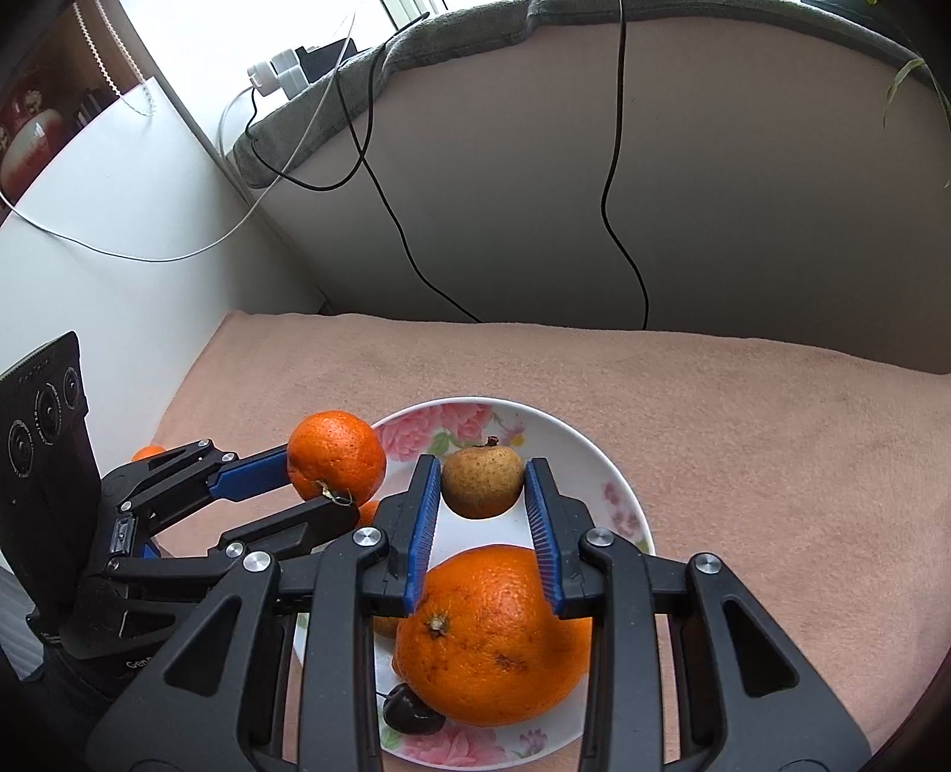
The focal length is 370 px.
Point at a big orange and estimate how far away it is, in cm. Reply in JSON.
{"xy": [493, 636], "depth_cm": 8.7}
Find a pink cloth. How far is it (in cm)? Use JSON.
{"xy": [772, 446], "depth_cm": 13.5}
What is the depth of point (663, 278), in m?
0.304
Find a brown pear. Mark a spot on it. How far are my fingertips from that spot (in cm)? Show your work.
Where the fingertips would meet: at (481, 476), depth ≈ 12.9 cm
Brown pear: at (483, 481), depth ≈ 11.7 cm
Forward = object depth − fingertip depth = 11.7 − 12.9 = -1.2 cm
Right of the fingertips ≈ 0.1 cm
Down from the fingertips ≈ -0.2 cm
Straight-line distance = √(forward² + right² + down²) = √((-1.2)² + 0.1² + (-0.2)²) = 1.2 cm
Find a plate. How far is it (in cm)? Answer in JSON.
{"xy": [614, 478], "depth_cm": 13.2}
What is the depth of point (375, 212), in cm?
36.2
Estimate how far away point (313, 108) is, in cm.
26.3
